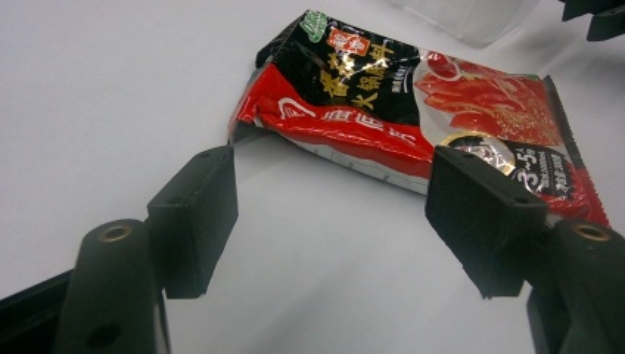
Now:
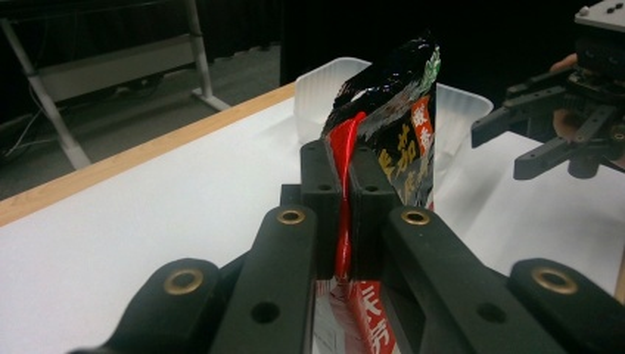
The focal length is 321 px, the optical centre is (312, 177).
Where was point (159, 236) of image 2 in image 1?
[160, 21]
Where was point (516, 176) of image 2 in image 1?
moved
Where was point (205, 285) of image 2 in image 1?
on the gripper
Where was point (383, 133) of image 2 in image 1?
moved
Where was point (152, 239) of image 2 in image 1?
[150, 22]
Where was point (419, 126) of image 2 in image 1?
moved
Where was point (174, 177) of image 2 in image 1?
out of view
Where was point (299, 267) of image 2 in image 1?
on the gripper
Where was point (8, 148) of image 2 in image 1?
out of view
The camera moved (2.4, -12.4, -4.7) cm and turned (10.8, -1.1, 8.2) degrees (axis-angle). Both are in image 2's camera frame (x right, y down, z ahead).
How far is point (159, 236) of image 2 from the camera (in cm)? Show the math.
Same point in image 1: (160, 21)
Lens distortion: small
With the camera's turn undone = (160, 21) rotated by (-10.8, 1.1, -8.2) degrees = (162, 112)
Shift in y = 112 - 236 = -124 px
Pixels from centre = 112 - 177 = -65 px
Depth = (focal length * move down - pixels from centre * move ahead) / shift = (321 * (-12.4) - (-65) * (-4.7)) / (-124) = (-3980.4 - 305.5) / (-124) = -4285.9 / (-124) = 34.6 cm
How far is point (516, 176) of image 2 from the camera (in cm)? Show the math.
Same point in image 1: it moved, so can't triangulate
Depth: about 25.1 cm
